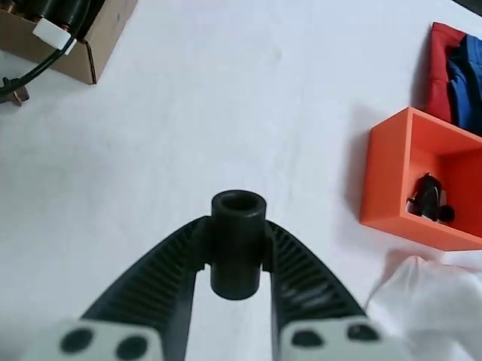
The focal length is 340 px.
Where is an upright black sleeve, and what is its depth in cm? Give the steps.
Location: (238, 248)
Edges: (234, 299), (241, 190)
Span in pixels = √((241 - 234)² + (299 - 190)²) = 109 px
Physical span ≈ 4.2 cm
Depth = focal length · physical span / span in pixels = 340 · 4.2 / 109 = 13.1 cm
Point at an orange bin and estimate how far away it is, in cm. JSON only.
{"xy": [392, 180], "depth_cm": 28.3}
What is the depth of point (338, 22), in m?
0.353
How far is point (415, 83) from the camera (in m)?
0.365
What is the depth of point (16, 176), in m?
0.234
